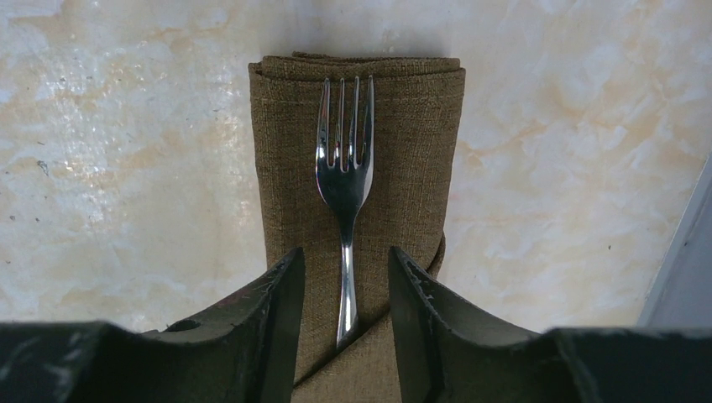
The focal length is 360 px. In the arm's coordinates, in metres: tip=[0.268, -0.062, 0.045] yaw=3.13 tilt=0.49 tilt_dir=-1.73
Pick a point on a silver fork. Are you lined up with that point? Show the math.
Silver fork: at (344, 180)
Going straight down, the gripper lands at: (344, 237)
Error right in the picture ≈ 0.001 m
Error up in the picture ≈ 0.027 m
Picture right, in the arm's axes = (cos(yaw), sin(yaw)) = (cos(3.13), sin(3.13)) = (-1.000, 0.012)
Picture up, in the arm's axes = (-sin(yaw), cos(yaw)) = (-0.012, -1.000)
Move = error right * picture right + error up * picture up = 0.001 * (-1.000, 0.012) + 0.027 * (-0.012, -1.000) = (-0.001, -0.027) m
New position = tip + move = (0.268, -0.062) + (-0.001, -0.027) = (0.267, -0.089) m
Distance to move = sqrt((-0.001)^2 + (-0.027)^2) = 0.027 m
Lined up (within 0.02 m)? 0.027 >= 0.02, so no
